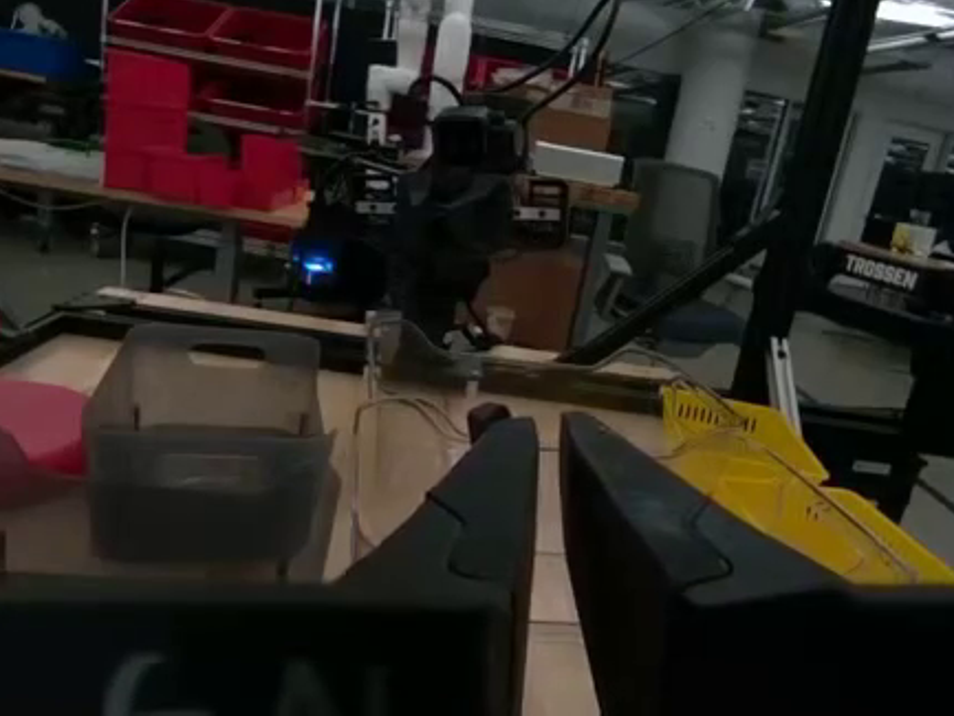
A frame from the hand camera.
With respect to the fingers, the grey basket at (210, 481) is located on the left.
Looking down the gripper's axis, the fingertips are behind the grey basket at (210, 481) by 23.4 cm.
